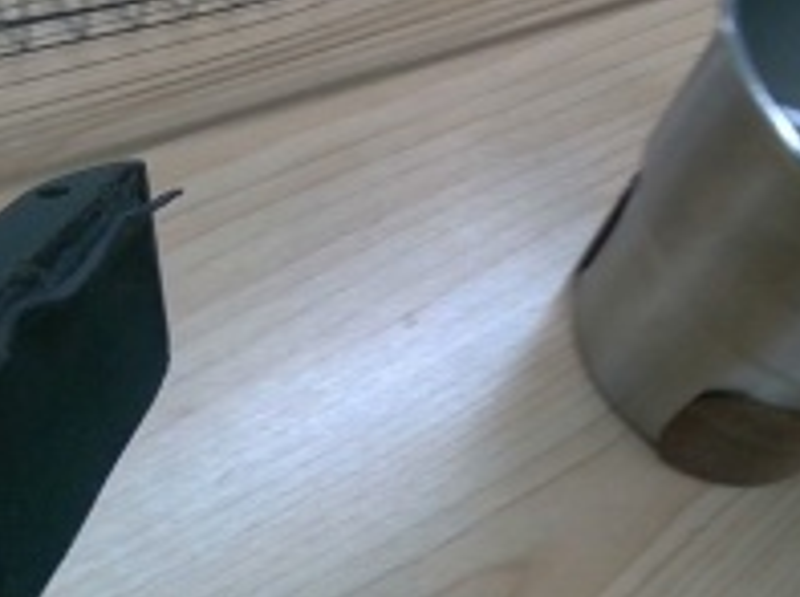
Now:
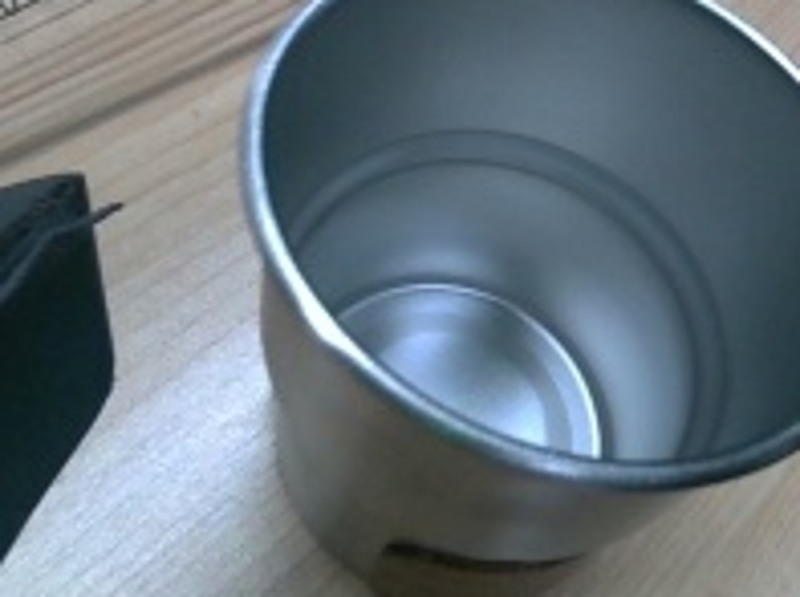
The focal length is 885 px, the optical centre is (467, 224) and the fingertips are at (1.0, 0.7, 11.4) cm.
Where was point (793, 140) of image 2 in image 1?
out of view
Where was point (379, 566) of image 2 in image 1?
[674, 421]
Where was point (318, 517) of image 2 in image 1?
[621, 379]
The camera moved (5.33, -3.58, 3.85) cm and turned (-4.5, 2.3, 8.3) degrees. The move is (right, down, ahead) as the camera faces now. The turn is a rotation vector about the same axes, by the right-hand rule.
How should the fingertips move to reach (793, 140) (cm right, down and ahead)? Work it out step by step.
Same point in image 1: out of view, so can't triangulate
Estimated depth ≈ 12.6 cm
Right of the camera = (x - centre x) * depth / focal length = (793 - 467) * 12.6 / 885 = 4.6 cm
Down from the camera = (y - centre y) * depth / focal length = (140 - 224) * 12.6 / 885 = -1.2 cm
Offset = (right, down, depth) - fingertips = (4.6, -1.2, 12.6) - (1.0, 0.7, 11.4) = (3.6, -1.9, 1.2) cm
Is that point where the fingertips would close? no
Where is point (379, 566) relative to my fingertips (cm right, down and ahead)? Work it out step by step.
Same point in image 1: (674, 421)
Lens distortion: small
Without the rotation = (674, 421) rotated by (4.5, -2.3, -8.3) degrees = (655, 319)
Disparity in x = 655 - 379 = 276 px
Pixels from centre = 655 - 467 = 188 px
Depth = (focal length * move right - pixels from centre * move ahead) / disparity = (885 * 5.33 - 188 * 3.85) / 276 = (4717.05 - 723.8) / 276 = 3993.25 / 276 = 14.5 cm
Right of the camera = (x - centre x) * depth / focal length = (379 - 467) * 14.5 / 885 = -1.4 cm
Down from the camera = (y - centre y) * depth / focal length = (566 - 224) * 14.5 / 885 = 5.6 cm
Offset = (right, down, depth) - fingertips = (-1.4, 5.6, 14.5) - (1.0, 0.7, 11.4) = (-2.4, 4.9, 3.1) cm
Is that point where the fingertips would close? no
